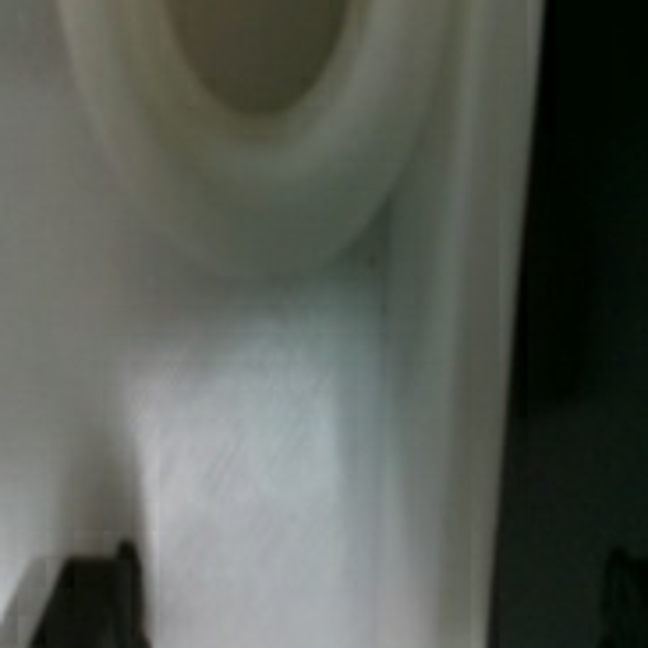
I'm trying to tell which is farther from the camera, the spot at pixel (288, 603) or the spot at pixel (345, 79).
the spot at pixel (288, 603)
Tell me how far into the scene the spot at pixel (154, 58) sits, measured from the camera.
2.8 inches
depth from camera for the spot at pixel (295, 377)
3.4 inches
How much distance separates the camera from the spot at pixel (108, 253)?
3.1 inches
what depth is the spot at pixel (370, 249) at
3.4 inches
